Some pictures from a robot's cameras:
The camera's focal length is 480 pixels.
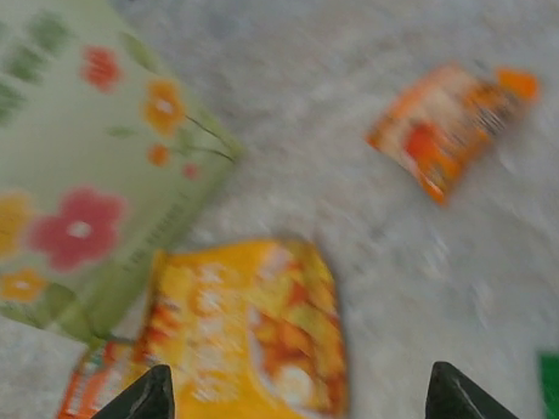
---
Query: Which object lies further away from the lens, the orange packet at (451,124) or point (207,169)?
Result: point (207,169)
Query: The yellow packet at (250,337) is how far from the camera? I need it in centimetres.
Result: 29.1 centimetres
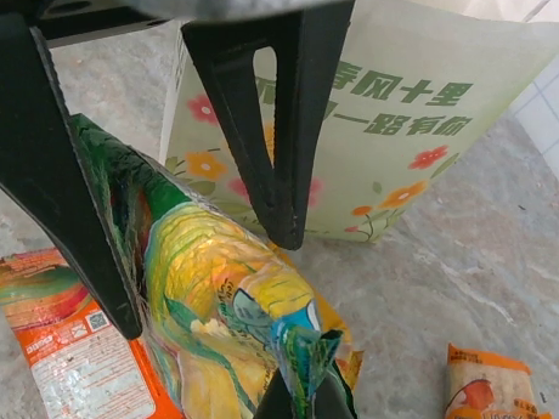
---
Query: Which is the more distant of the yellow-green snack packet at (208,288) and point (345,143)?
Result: point (345,143)
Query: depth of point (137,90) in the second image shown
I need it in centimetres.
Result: 47.3 centimetres
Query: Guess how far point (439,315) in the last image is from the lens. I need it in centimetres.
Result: 43.2 centimetres
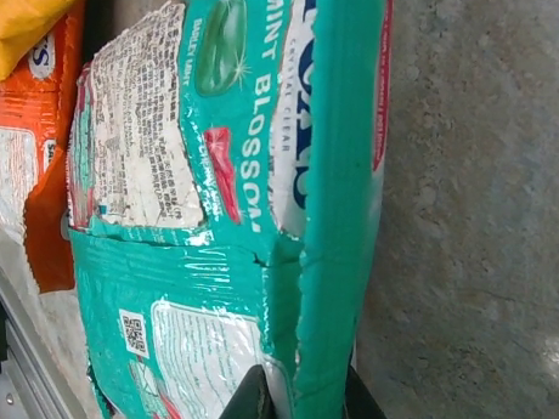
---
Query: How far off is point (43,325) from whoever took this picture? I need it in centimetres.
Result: 29.9 centimetres
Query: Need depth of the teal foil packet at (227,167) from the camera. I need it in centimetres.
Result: 7.9 centimetres
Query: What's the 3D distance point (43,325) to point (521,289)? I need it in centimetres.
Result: 29.5 centimetres
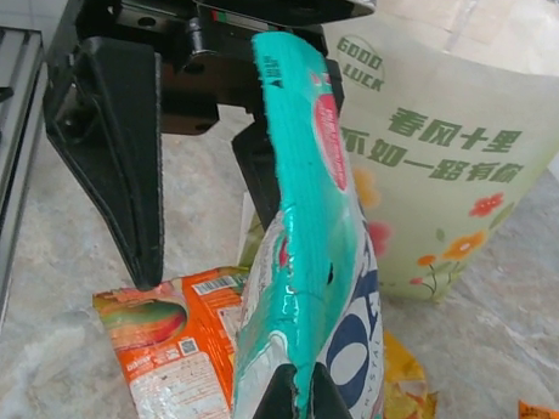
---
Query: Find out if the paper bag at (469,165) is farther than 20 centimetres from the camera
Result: yes
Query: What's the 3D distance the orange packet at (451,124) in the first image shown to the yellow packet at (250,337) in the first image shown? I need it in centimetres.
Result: 18.6 centimetres
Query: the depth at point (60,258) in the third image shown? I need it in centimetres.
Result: 17.5 centimetres
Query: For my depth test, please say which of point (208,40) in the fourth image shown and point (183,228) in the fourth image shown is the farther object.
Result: point (183,228) in the fourth image shown
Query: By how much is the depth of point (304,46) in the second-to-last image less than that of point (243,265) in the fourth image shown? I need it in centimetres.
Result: 36.5 centimetres
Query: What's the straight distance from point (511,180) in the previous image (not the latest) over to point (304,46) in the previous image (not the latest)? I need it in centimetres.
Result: 4.1 centimetres
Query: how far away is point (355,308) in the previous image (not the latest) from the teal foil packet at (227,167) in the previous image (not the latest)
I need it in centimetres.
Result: 3.1 centimetres
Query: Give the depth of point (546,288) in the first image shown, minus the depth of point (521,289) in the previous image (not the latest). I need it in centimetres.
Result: 17.0 centimetres
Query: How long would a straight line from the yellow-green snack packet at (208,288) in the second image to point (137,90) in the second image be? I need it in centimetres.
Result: 42.1 centimetres
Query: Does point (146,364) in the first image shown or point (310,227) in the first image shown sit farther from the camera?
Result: point (310,227) in the first image shown
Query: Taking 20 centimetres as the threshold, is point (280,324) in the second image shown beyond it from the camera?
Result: no
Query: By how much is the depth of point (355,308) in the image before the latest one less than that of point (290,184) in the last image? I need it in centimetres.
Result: 2.5 centimetres
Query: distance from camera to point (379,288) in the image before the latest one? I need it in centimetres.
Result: 10.1 centimetres
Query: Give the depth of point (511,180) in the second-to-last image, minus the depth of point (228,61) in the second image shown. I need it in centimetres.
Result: -7.2 centimetres
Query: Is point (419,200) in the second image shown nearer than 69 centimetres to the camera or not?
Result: yes
